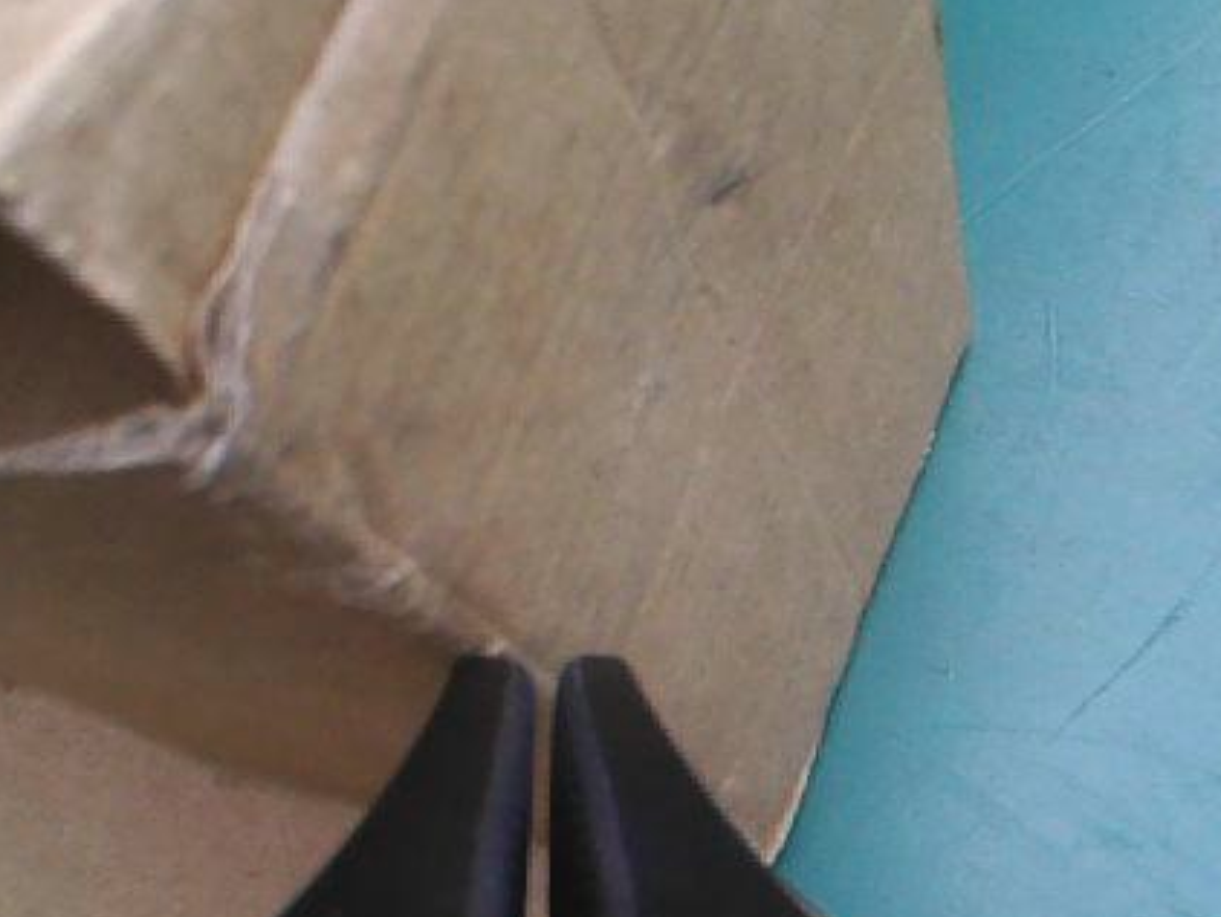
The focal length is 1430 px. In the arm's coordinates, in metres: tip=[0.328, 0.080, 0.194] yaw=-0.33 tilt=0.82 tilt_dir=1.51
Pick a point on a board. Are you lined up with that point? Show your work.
Board: pixel (556, 279)
Spot straight below the gripper: (737, 887)
Gap right in the image ≈ 0.007 m, ignoring height (the point only appears left of the landing spot because of the viewpoint)
Gap up in the image ≈ 0.035 m
Image right, in the arm's axes = (cos(yaw), sin(yaw)) = (cos(-0.33), sin(-0.33)) = (0.946, -0.324)
Image up, in the arm's axes = (-sin(yaw), cos(yaw)) = (0.324, 0.946)
Move = gap right × image right + gap up × image up = 0.007 × (0.946, -0.324) + 0.035 × (0.324, 0.946) = (0.018, 0.031) m
New position = tip + move = (0.328, 0.080) + (0.018, 0.031) = (0.346, 0.111) m
Length of the move = √(0.018² + 0.031²) = 0.036 m
Lined up (within 0.02 m)? 0.036 ≥ 0.02, so no
